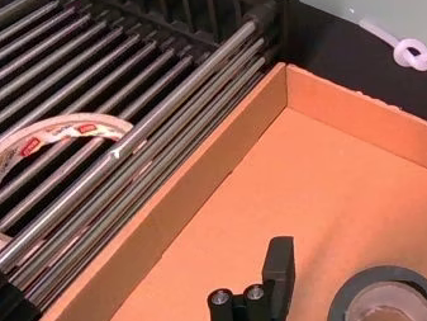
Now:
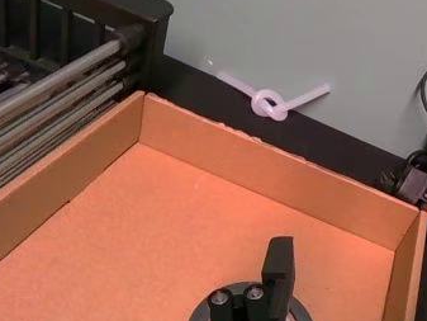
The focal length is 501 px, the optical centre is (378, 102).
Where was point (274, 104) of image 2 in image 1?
[417, 54]
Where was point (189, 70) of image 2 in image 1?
[332, 21]
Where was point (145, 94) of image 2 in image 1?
[286, 65]
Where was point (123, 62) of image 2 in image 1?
[261, 39]
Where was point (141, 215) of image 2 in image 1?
[292, 184]
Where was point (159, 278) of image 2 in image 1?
[309, 250]
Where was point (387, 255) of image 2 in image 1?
out of view
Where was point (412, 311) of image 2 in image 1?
out of view
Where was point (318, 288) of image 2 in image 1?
out of view
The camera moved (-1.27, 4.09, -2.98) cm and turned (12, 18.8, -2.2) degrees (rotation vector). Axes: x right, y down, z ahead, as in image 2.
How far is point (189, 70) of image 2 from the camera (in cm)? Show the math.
Same point in image 1: (332, 21)
Lens distortion: small
Without the rotation = (332, 21) rotated by (-12, -18.8, 2.2) degrees = (157, 120)
Disparity in y = 120 - 70 = 50 px
Pixels from centre = 120 - 102 = 18 px
Depth = (focal length * move down - pixels from centre * move ahead) / disparity = (501 * 4.09 - 18 * (-2.98)) / 50 = (2049.09 - (-53.64)) / 50 = 2102.73 / 50 = 42.1 cm
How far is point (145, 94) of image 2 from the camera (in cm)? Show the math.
Same point in image 1: (286, 65)
Lens distortion: small
Without the rotation = (286, 65) rotated by (-12, -18.8, 2.2) degrees = (96, 166)
Disparity in y = 166 - 94 = 72 px
Pixels from centre = 166 - 102 = 64 px
Depth = (focal length * move down - pixels from centre * move ahead) / disparity = (501 * 4.09 - 64 * (-2.98)) / 72 = (2049.09 - (-190.72)) / 72 = 2239.81 / 72 = 31.1 cm
